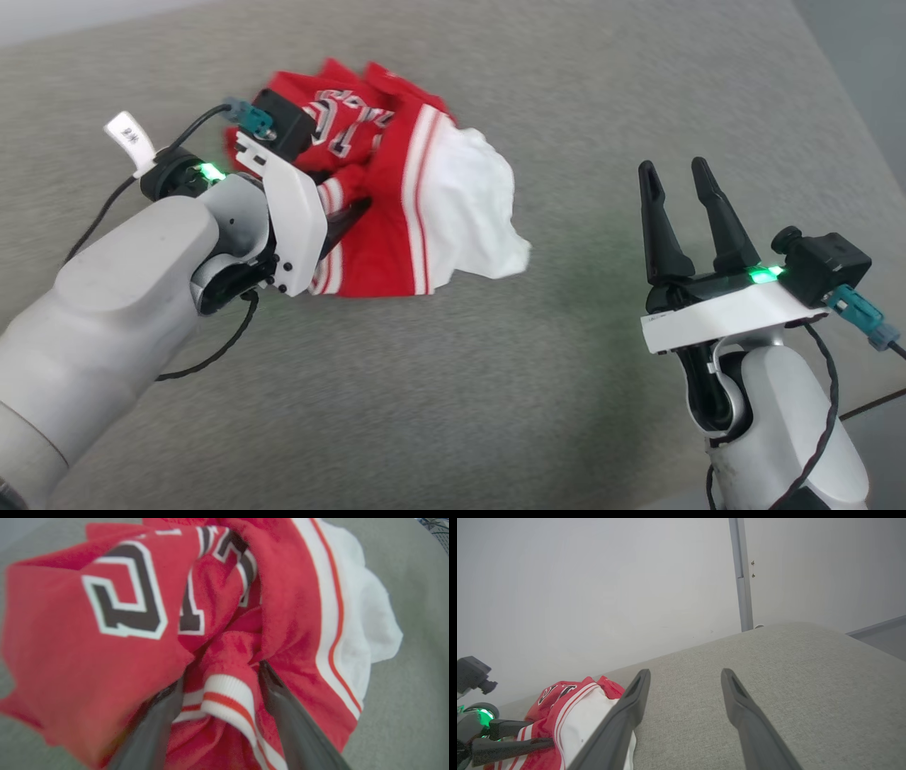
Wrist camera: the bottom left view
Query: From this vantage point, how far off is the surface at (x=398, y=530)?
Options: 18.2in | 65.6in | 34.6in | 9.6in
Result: 9.6in
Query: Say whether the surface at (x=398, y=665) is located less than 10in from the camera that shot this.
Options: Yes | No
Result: Yes
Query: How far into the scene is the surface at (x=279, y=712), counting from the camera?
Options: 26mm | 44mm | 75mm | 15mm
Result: 75mm
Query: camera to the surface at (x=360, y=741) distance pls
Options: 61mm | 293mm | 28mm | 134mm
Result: 134mm
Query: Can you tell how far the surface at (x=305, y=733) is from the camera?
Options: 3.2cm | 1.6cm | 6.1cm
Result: 6.1cm
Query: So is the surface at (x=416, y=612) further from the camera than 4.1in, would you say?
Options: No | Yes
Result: Yes
